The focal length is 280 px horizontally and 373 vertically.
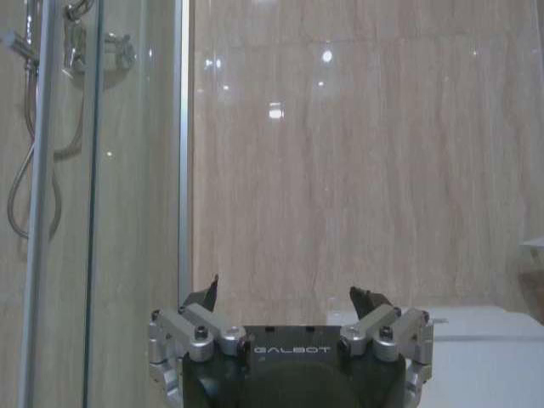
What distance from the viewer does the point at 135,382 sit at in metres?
0.584

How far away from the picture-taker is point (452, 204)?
771 mm

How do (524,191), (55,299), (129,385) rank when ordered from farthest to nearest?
(524,191)
(129,385)
(55,299)

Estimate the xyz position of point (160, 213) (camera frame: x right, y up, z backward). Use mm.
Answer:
(-287, -11, -702)

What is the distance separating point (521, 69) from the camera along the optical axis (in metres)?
0.804

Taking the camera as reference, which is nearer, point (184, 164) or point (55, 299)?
point (55, 299)

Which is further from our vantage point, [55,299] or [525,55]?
[525,55]

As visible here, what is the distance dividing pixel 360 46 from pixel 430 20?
9.08 inches

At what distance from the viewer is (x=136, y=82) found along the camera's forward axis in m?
0.606

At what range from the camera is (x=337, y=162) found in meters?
0.822

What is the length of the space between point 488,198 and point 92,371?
97.4 centimetres

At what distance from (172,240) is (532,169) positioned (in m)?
1.012

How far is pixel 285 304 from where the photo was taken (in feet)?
2.515

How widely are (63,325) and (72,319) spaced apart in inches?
0.49

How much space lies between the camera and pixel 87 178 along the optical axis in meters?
0.427

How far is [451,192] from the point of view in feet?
2.545

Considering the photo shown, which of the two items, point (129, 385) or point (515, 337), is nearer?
point (515, 337)

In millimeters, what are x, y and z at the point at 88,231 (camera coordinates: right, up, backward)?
(-280, -27, -419)

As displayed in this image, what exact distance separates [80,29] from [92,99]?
89 mm

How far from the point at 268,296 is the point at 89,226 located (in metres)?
0.473

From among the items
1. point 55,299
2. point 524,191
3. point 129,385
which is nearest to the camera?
point 55,299

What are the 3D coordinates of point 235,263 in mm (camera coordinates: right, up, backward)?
(-106, -121, -796)

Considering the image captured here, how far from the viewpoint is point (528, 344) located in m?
0.398
